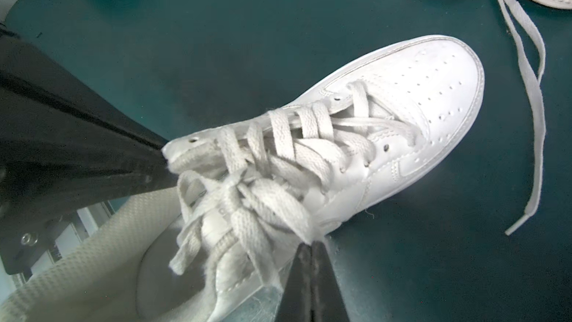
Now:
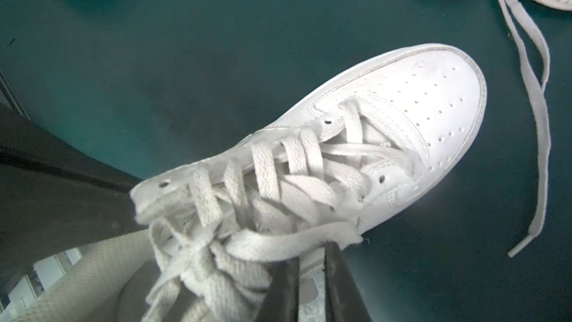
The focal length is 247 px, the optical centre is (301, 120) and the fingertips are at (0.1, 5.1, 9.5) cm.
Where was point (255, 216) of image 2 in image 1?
[274, 171]
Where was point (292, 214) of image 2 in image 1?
[306, 170]
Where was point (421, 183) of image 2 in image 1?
[422, 156]
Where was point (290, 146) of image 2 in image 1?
[303, 115]
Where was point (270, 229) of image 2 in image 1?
[288, 180]
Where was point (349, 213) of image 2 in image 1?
[356, 176]
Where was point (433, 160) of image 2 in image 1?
[434, 136]
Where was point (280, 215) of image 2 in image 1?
[295, 170]
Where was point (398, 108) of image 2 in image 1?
[401, 89]
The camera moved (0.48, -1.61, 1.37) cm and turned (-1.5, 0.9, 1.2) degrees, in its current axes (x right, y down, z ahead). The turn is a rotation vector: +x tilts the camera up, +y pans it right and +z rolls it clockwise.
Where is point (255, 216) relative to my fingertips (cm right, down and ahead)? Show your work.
In image 1: (274, 171)
Lens distortion: small
Without the rotation = (274, 171) rotated by (1.5, -0.9, -1.2) degrees = (271, 165)
Parallax in y = 165 - 216 = -51 px
Pixels from centre = 165 - 120 = 45 px
Depth = (focal length · move down - pixels from centre · move ahead) / parallax = (247 · (-1.61) - 45 · 1.37) / (-51) = (-397.67 - 61.65) / (-51) = -459.32 / (-51) = 9.0 cm
Right of the camera ≈ -1.7 cm
Down from the camera ≈ 3.3 cm
From the fingertips = (right, down, depth) - fingertips = (-1.7, 3.3, 9.0) - (0.1, 5.1, 9.5) = (-1.8, -1.8, -0.5) cm
Is that point where the fingertips would close? maybe
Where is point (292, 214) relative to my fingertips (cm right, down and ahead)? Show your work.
In image 1: (306, 170)
Lens distortion: small
Without the rotation = (306, 170) rotated by (1.5, -0.9, -1.2) degrees = (303, 163)
Parallax in y = 163 - 214 = -51 px
Pixels from centre = 163 - 120 = 43 px
Depth = (focal length · move down - pixels from centre · move ahead) / parallax = (247 · (-1.61) - 43 · 1.37) / (-51) = (-397.67 - 58.91) / (-51) = -456.58 / (-51) = 9.0 cm
Right of the camera ≈ -0.3 cm
Down from the camera ≈ 3.2 cm
From the fingertips = (right, down, depth) - fingertips = (-0.3, 3.2, 9.0) - (0.1, 5.1, 9.5) = (-0.4, -1.9, -0.5) cm
Is that point where the fingertips would close? no
